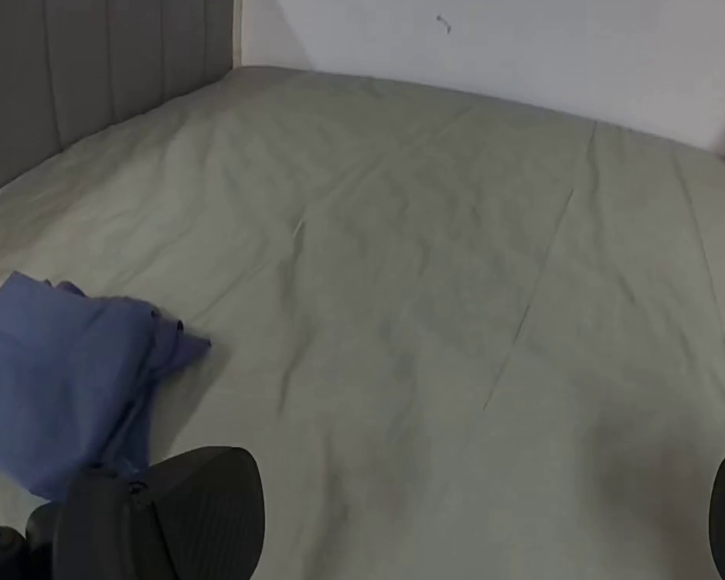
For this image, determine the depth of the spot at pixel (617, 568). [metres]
Approx. 0.209m
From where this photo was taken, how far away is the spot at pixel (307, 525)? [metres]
Approx. 0.251m
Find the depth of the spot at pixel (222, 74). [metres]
Approx. 1.092m
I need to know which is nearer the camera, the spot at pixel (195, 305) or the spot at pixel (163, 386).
The spot at pixel (163, 386)
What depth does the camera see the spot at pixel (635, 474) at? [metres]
Approx. 0.257m
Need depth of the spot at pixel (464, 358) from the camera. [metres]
Approx. 0.352m
